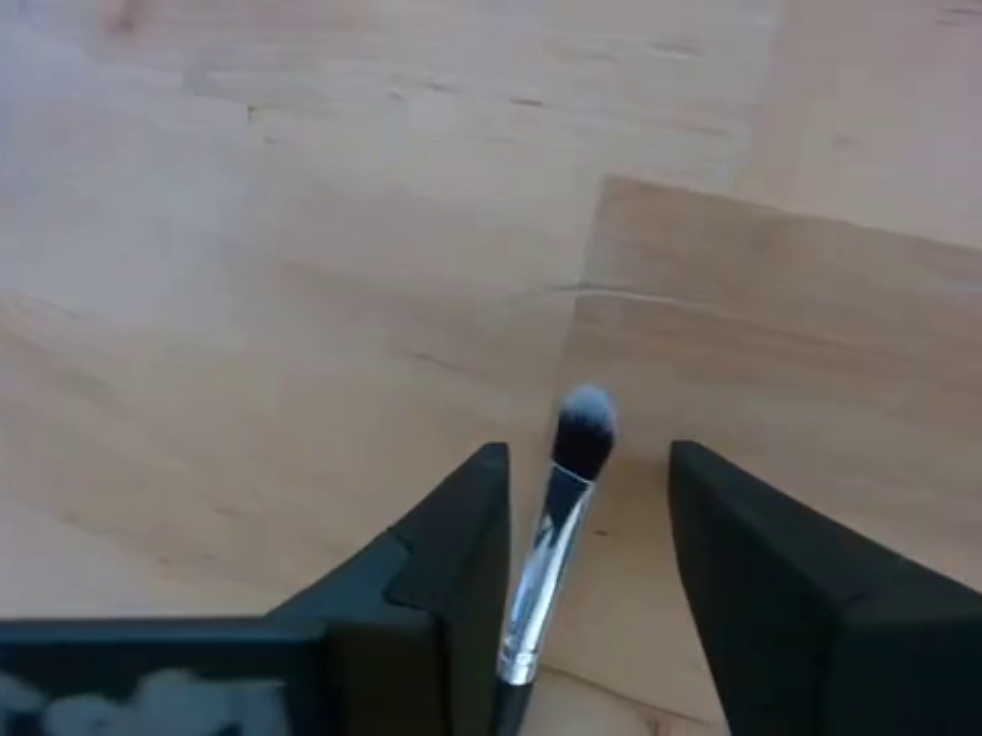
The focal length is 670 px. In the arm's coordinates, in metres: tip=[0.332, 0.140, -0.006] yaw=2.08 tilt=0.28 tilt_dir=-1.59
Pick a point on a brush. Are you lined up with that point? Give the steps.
Brush: at (557, 536)
Going straight down, the gripper lands at: (606, 465)
Gap right in the picture ≈ -0.008 m
Gap up in the picture ≈ -0.014 m
Picture right, in the arm's axes = (cos(yaw), sin(yaw)) = (cos(2.08), sin(2.08)) = (-0.487, 0.873)
Picture up, in the arm's axes = (-sin(yaw), cos(yaw)) = (-0.873, -0.487)
Move = gap right * picture right + gap up * picture up = -0.008 * (-0.487, 0.873) + (-0.014) * (-0.873, -0.487) = (0.016, 0.000) m
Goal = tip + move = (0.332, 0.140) + (0.016, 0.000) = (0.348, 0.140) m
Distance to move = sqrt(0.016^2 + 0.000^2) = 0.016 m
Lined up (within 0.02 m)? 0.016 < 0.02, so yes
